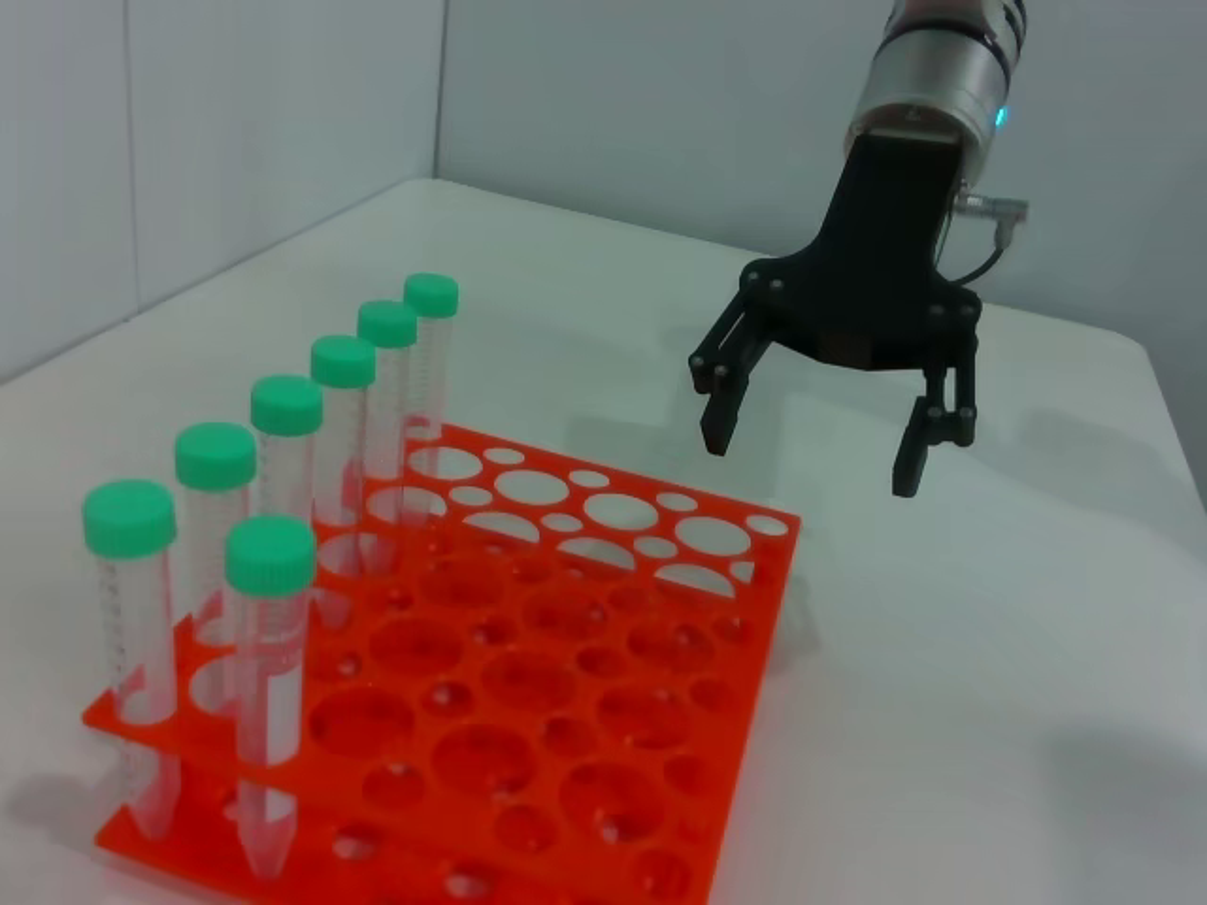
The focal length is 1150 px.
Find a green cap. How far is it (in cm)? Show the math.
Pixel: (127, 513)
Edge pixels: (130, 481), (130, 559)
Span in pixels = 559 - 481 = 78 px
Real span ≈ 2.0 cm
Distance = focal length * real span / span in pixels = 1150 * 2.0 / 78 = 29.5 cm
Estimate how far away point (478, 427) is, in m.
0.585
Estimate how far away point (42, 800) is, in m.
0.342
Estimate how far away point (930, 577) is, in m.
0.524
